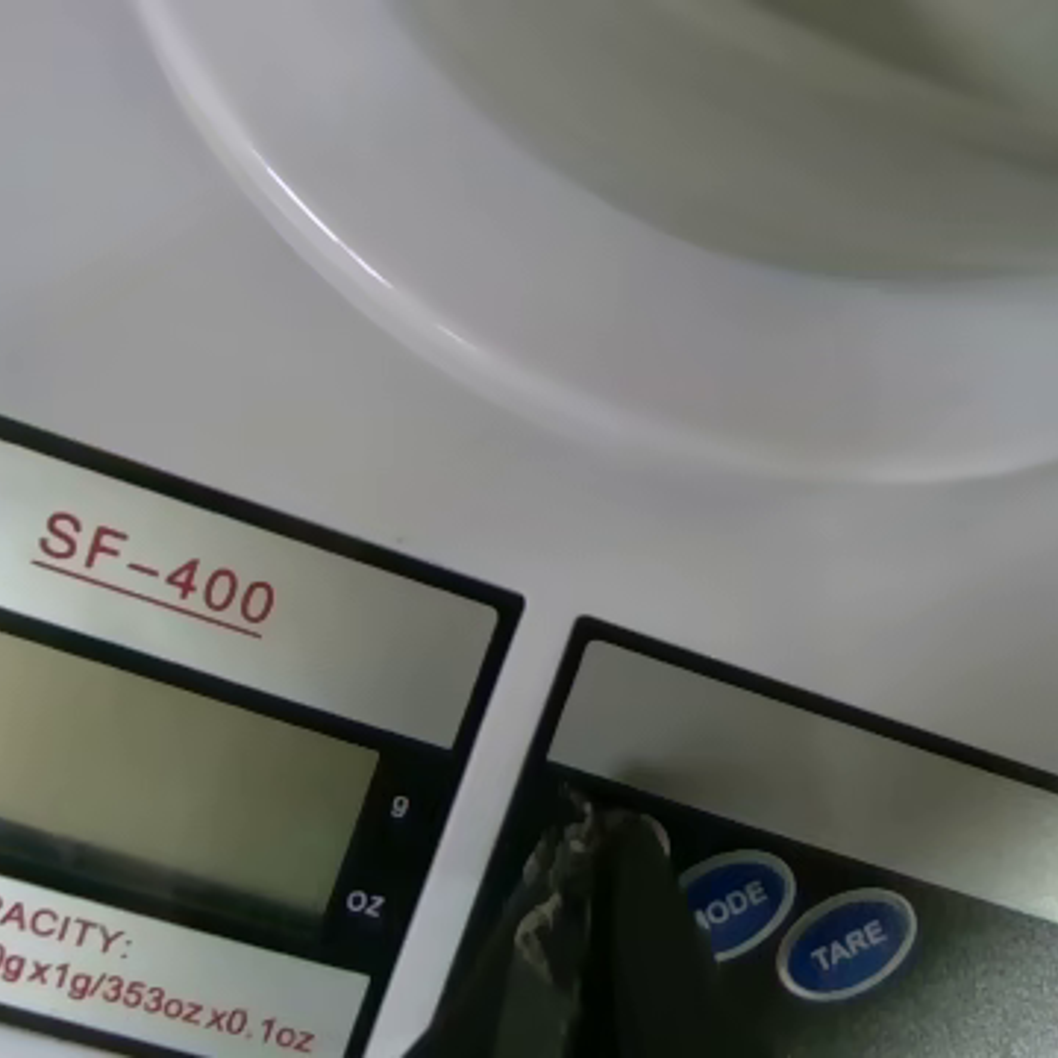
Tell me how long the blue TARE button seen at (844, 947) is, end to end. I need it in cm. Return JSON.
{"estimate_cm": 1.6}

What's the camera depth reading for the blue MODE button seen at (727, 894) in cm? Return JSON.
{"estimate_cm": 10.0}

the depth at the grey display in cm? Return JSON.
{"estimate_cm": 9.2}

